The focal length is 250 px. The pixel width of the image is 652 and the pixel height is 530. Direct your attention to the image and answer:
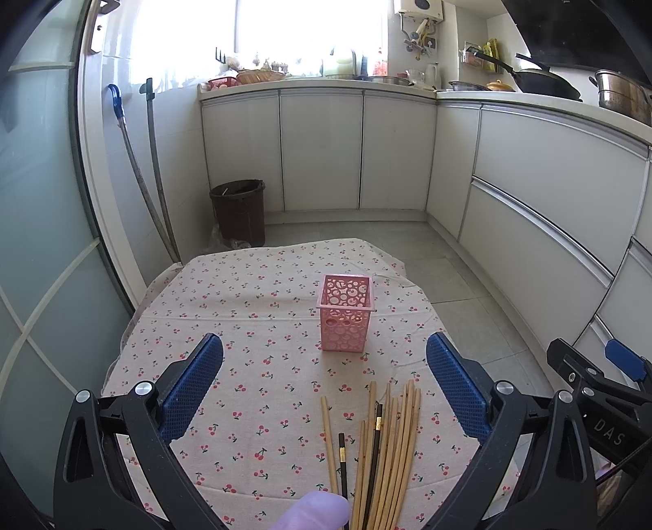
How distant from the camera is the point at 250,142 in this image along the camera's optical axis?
108.5 cm

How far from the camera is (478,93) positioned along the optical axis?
0.664m

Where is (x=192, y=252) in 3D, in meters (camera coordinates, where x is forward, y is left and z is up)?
(0.985, 0.581, 0.060)

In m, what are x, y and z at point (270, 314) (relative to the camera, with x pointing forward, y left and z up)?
(0.453, 0.102, -0.088)

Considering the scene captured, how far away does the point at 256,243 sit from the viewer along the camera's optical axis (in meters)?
1.131

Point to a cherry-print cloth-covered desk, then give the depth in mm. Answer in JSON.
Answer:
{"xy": [252, 326], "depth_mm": 427}

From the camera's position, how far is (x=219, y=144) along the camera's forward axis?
1.068 m

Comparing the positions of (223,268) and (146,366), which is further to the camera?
(223,268)

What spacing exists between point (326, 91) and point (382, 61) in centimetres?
77.3

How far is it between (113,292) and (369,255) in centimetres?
60.6

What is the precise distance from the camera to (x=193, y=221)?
1.004 metres

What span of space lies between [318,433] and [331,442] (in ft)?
0.068

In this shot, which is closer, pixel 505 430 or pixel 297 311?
pixel 505 430

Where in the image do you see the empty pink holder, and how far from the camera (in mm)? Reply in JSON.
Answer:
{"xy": [345, 313], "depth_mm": 332}

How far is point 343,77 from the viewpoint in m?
1.243

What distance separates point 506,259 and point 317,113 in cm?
102.2

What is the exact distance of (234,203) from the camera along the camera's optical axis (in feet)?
3.180

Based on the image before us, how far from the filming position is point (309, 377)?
1.125 feet

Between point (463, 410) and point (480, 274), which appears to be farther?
point (480, 274)
